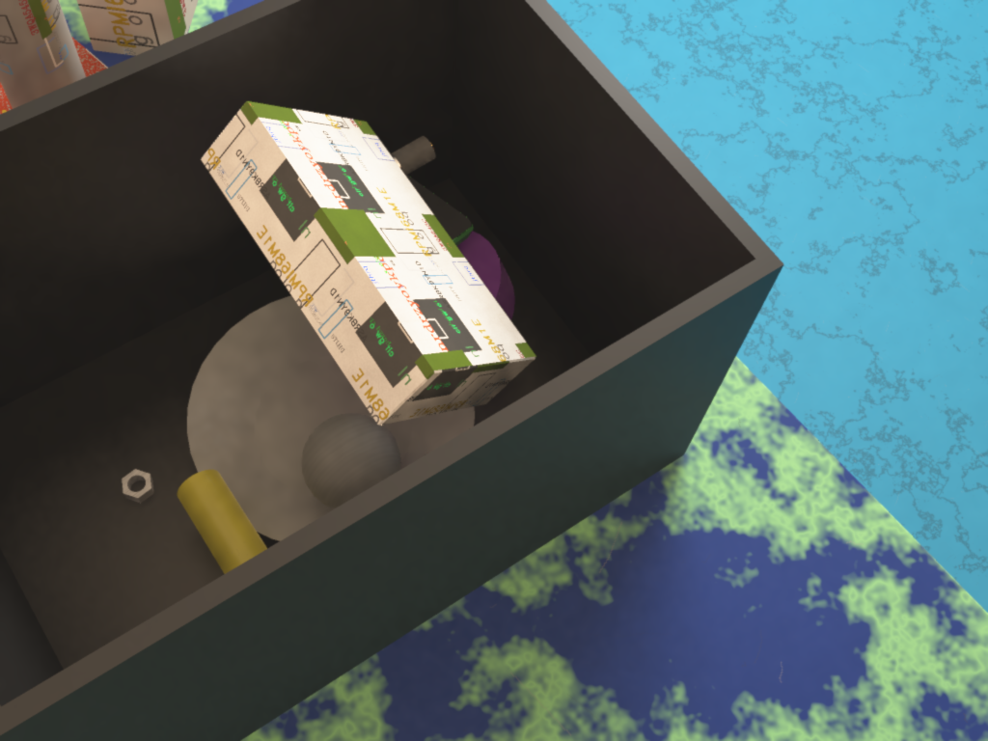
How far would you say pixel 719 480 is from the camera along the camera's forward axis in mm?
727

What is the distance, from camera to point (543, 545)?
700 mm

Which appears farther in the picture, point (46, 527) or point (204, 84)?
point (46, 527)

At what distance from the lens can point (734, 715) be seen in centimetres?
66.2

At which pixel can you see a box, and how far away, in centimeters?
(367, 262), 53.0 centimeters

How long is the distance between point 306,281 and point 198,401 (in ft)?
0.632

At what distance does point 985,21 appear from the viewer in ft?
6.142

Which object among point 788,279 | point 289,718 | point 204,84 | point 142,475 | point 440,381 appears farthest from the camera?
point 788,279

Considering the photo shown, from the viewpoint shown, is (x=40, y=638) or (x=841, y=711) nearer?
(x=40, y=638)

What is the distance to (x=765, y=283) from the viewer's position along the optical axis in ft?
1.785

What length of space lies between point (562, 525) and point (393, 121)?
265mm

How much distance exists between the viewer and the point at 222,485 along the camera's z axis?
654 mm

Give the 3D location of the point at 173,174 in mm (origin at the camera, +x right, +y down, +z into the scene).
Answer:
(-174, -106, 639)

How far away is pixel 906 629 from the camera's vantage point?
691 mm

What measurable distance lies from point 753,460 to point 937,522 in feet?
2.775

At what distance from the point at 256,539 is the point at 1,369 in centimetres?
18.9

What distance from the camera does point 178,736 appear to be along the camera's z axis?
56.1cm

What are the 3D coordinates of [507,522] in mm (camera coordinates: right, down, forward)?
(7, 78, 608)
